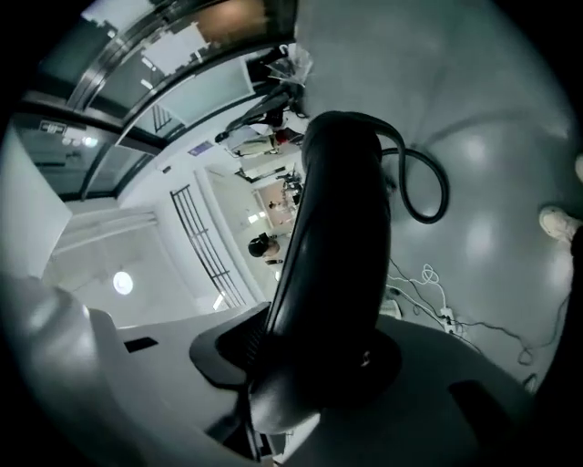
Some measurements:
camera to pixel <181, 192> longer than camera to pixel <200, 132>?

Yep

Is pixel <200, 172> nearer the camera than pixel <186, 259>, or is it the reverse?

Pixel <200, 172>

